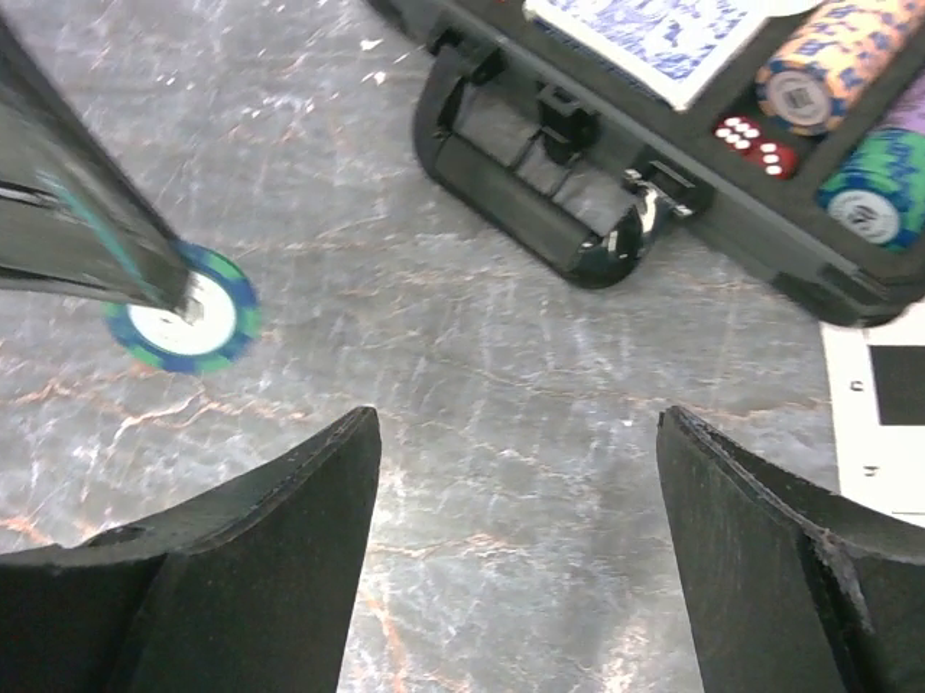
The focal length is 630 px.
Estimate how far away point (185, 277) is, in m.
0.171
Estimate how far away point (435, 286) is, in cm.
30.8
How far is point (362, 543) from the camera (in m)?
0.131
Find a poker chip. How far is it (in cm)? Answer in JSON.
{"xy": [192, 342], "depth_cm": 17.8}
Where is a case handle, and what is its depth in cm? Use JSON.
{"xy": [593, 259], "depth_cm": 28.1}
